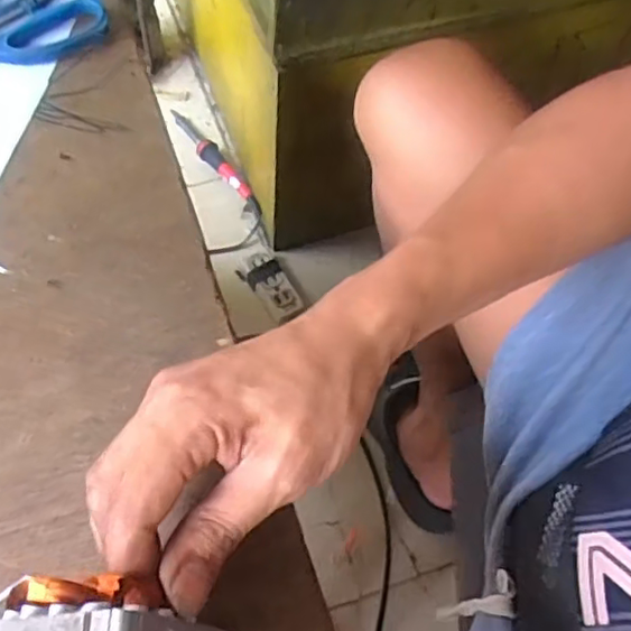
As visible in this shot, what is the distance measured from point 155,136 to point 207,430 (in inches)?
9.34

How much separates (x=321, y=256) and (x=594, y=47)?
417 millimetres

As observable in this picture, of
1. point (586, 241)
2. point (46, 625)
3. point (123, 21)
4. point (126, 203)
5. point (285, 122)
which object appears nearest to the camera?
point (46, 625)

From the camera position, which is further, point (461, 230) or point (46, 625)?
point (461, 230)

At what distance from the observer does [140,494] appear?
234mm

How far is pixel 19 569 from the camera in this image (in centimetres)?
29.4

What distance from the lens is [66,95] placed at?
0.427m

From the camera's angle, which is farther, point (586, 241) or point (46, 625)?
point (586, 241)

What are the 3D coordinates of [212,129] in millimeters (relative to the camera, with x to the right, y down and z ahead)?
(-161, -289, 1077)

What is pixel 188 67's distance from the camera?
3.709ft

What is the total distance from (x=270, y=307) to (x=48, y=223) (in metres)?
0.535

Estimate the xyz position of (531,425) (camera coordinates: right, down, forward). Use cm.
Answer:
(14.6, 7.4, 47.8)

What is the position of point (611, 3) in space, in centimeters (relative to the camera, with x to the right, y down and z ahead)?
(31.8, -33.5, 77.2)

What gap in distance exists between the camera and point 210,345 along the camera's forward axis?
1.165 feet

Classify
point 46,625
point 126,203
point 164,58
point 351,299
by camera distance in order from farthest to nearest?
1. point 164,58
2. point 126,203
3. point 351,299
4. point 46,625

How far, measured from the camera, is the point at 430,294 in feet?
0.975

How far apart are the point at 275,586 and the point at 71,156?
0.272 meters

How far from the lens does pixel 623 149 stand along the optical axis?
0.341 metres

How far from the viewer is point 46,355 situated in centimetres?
34.6

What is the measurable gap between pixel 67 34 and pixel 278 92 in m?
0.302

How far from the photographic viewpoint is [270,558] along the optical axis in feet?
1.001

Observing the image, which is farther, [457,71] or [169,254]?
[457,71]

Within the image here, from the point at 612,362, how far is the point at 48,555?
1.185ft
